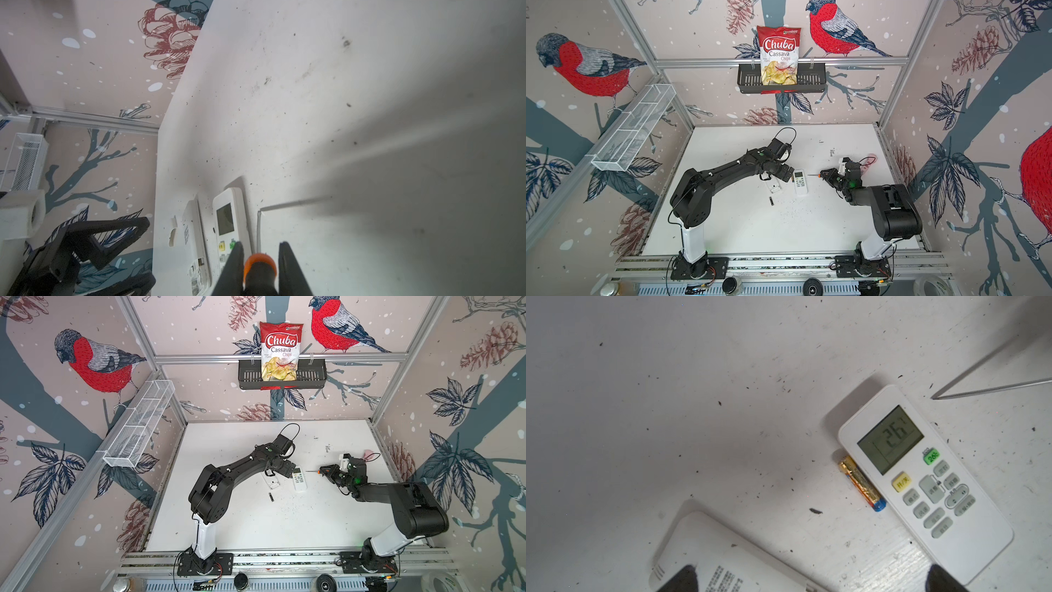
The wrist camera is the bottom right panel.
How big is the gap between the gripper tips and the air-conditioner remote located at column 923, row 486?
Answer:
101mm
